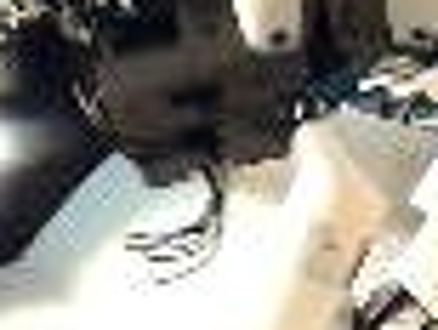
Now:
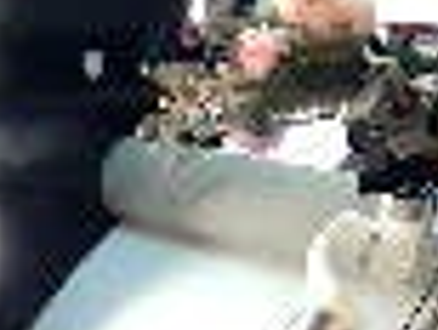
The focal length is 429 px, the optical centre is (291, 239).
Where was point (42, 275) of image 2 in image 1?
[46, 188]
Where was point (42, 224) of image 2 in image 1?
[46, 138]
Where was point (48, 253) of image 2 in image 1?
[51, 167]
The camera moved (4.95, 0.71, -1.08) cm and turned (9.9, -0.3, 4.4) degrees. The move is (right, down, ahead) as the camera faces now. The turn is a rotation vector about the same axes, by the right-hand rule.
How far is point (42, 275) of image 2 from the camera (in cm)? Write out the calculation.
Same point in image 1: (46, 188)
Lens distortion: too large to triangulate
Estimated depth ≈ 318.7 cm
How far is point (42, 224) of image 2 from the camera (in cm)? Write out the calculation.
Same point in image 1: (46, 138)
Lens distortion: too large to triangulate
Estimated depth ≈ 316.6 cm
